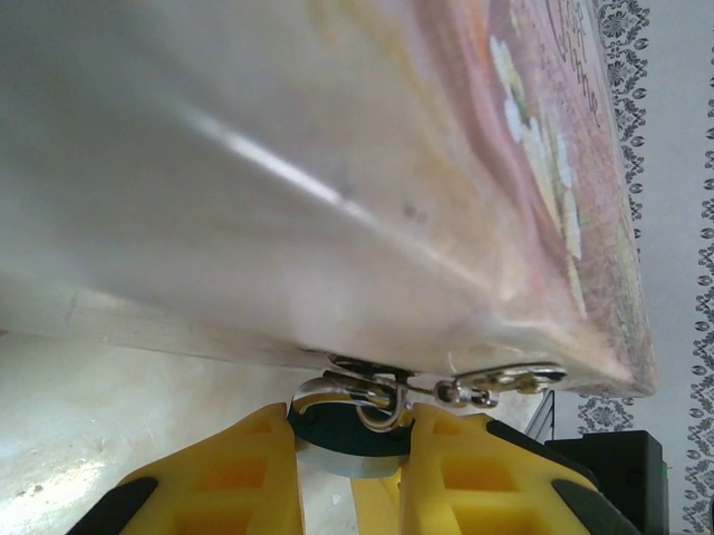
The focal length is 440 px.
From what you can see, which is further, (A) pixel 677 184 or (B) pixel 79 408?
(A) pixel 677 184

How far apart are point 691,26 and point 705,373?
42.8 cm

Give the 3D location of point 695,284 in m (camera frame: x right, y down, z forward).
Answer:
(0.439, 0.017, 0.550)

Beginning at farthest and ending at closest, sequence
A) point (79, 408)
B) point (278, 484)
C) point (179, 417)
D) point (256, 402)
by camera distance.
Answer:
point (256, 402)
point (179, 417)
point (79, 408)
point (278, 484)

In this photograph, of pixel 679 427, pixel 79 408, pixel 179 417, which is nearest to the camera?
pixel 79 408

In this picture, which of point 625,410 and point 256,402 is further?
point 625,410

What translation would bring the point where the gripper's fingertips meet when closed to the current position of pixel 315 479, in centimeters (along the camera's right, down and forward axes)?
(-1.7, 6.4, 11.2)

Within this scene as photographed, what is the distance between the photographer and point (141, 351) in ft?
0.438

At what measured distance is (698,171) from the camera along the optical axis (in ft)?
1.743

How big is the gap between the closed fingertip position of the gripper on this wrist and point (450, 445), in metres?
0.026

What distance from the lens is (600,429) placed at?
0.642m

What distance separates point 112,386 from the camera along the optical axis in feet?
0.416

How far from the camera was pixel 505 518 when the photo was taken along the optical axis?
59 mm

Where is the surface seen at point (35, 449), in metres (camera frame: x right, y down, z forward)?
(-0.081, 0.046, 0.111)

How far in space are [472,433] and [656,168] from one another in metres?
0.624

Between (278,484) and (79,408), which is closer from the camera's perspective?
(278,484)

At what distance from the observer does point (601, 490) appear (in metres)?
0.144

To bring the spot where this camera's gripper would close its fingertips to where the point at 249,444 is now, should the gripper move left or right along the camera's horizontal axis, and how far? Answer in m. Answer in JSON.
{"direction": "left", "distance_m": 0.018}

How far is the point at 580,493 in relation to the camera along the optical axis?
60mm

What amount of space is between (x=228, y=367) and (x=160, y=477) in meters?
0.099

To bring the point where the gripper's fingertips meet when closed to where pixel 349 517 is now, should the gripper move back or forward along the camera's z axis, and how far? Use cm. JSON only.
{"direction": "forward", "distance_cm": 13.7}

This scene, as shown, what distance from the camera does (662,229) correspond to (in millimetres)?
561

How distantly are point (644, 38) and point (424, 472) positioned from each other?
2.215ft

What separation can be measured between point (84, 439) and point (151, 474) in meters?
0.074

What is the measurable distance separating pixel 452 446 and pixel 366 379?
0.018m

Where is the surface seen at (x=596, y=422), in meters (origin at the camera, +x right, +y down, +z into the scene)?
(0.365, 0.225, 0.643)

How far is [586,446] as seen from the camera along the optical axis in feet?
0.521
